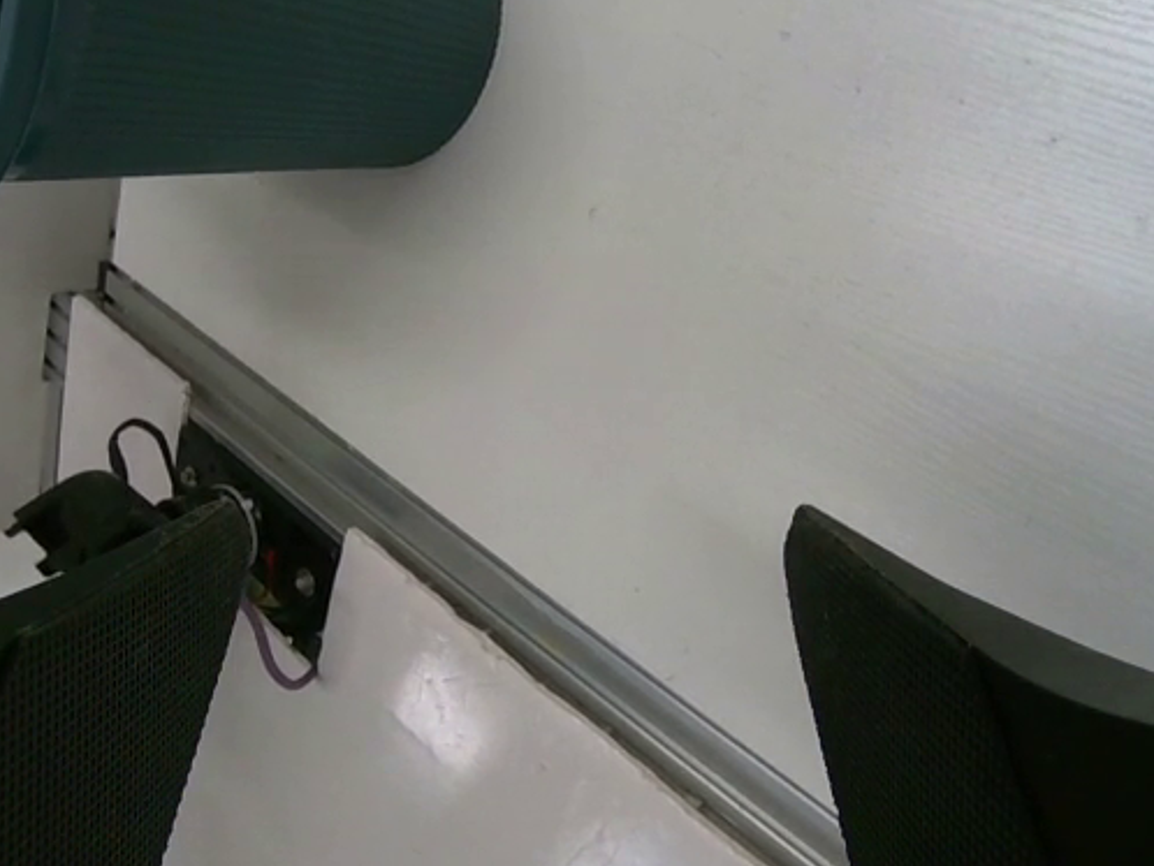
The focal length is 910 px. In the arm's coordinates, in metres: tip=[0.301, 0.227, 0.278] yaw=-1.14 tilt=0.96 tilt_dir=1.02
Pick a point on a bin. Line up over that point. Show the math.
Bin: at (253, 12)
Going straight down, the gripper lands at: (963, 388)
Gap right in the picture ≈ -0.224 m
Gap up in the picture ≈ 0.143 m
Picture right, in the arm's axes = (cos(yaw), sin(yaw)) = (cos(-1.14), sin(-1.14)) = (0.418, -0.909)
Picture up, in the arm's axes = (-sin(yaw), cos(yaw)) = (0.909, 0.418)
Move = gap right × picture right + gap up × picture up = -0.224 × (0.418, -0.909) + 0.143 × (0.909, 0.418) = (0.036, 0.263) m
New position = tip + move = (0.301, 0.227) + (0.036, 0.263) = (0.337, 0.490) m
Distance to move = √(0.036² + 0.263²) = 0.265 m
Lined up to begin with (within 0.02 m)? 0.265 ≥ 0.02, so no
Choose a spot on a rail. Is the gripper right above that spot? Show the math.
Rail: at (575, 658)
Going straight down, the gripper lands at: (963, 388)
Gap right in the picture ≈ -0.192 m
Gap up in the picture ≈ -0.163 m
Picture right, in the arm's axes = (cos(yaw), sin(yaw)) = (cos(-1.14), sin(-1.14)) = (0.418, -0.909)
Picture up, in the arm's axes = (-sin(yaw), cos(yaw)) = (0.909, 0.418)
Move = gap right × picture right + gap up × picture up = -0.192 × (0.418, -0.909) + (-0.163) × (0.909, 0.418) = (-0.228, 0.106) m
New position = tip + move = (0.301, 0.227) + (-0.228, 0.106) = (0.073, 0.333) m
Distance to move = √((-0.228)² + 0.106²) = 0.251 m
Lined up (within 0.02 m)? 0.251 ≥ 0.02, so no
